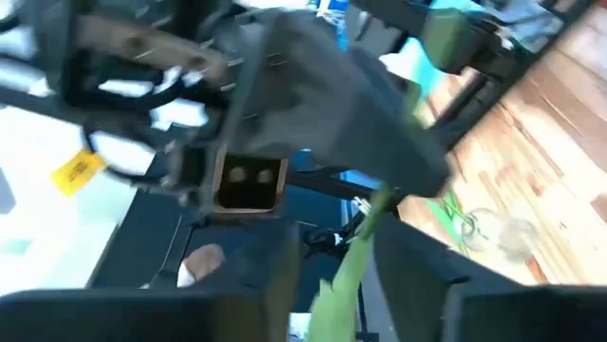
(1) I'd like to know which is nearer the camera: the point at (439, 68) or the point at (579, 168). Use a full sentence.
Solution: Of the point at (439, 68) and the point at (579, 168), the one in front from the camera's view is the point at (579, 168).
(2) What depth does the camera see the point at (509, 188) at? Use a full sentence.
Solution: The range from the camera to the point at (509, 188) is 18.2 in.
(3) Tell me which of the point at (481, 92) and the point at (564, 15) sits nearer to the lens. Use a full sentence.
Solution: Comparing the point at (481, 92) and the point at (564, 15), the smaller distance from the camera belongs to the point at (564, 15).
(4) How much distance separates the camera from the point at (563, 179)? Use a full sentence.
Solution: Along the camera's viewing axis, the point at (563, 179) is 15.5 in out.
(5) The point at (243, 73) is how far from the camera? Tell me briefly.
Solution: The depth of the point at (243, 73) is 4.6 in.
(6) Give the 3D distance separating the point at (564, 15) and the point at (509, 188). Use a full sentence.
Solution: The point at (509, 188) lies at a distance from the point at (564, 15) of about 10.0 in.
